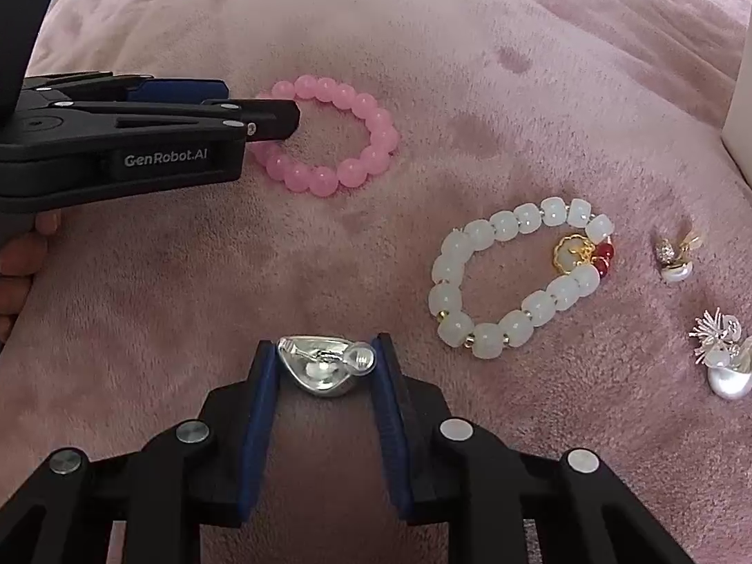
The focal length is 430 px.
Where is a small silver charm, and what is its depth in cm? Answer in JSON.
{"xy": [327, 367], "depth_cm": 11.1}
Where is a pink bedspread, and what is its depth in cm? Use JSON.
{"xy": [542, 52], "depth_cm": 20.5}
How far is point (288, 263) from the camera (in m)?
0.14
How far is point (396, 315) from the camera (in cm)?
12.5
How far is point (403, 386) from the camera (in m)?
0.09
